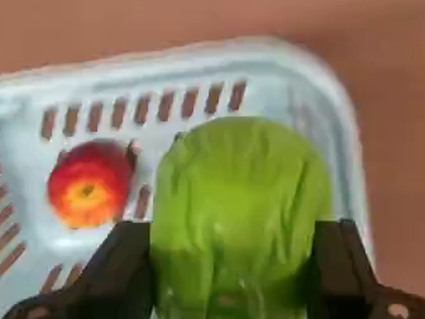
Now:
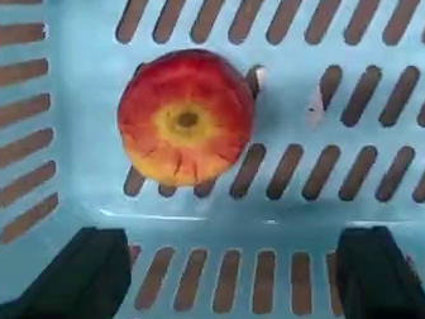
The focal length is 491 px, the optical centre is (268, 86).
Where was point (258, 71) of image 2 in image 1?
[134, 143]
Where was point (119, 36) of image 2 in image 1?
[42, 137]
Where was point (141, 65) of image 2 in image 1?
[60, 153]
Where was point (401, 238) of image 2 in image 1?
hidden
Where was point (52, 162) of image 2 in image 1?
[17, 223]
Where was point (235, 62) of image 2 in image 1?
[118, 141]
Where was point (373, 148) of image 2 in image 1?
hidden
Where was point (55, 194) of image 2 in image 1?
[22, 241]
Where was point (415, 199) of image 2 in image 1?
hidden
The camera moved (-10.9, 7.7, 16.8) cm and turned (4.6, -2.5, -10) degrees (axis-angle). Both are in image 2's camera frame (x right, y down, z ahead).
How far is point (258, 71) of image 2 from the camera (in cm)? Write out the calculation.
In image 1: (134, 143)
Lens distortion: small
With the camera's turn undone = (134, 143) rotated by (-4.6, 2.5, 10) degrees = (144, 160)
Disparity in x = 144 - 258 = -114 px
Pixels from centre = 144 - 268 = -124 px
Depth = (focal length * move right - pixels from centre * move ahead) / disparity = (491 * (-10.9) - (-124) * 16.8) / (-114) = (-5351.9 - (-2083.2)) / (-114) = -3268.7 / (-114) = 28.7 cm
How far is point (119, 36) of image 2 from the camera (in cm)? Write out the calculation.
In image 1: (42, 137)
Lens distortion: small
With the camera's turn undone = (42, 137) rotated by (-4.6, 2.5, 10) degrees = (57, 138)
Disparity in y = 138 - 36 = 102 px
Pixels from centre = 138 - 86 = 52 px
Depth = (focal length * move down - pixels from centre * move ahead) / disparity = (491 * 7.7 - 52 * 16.8) / 102 = (3780.7 - 873.6) / 102 = 2907.1 / 102 = 28.5 cm
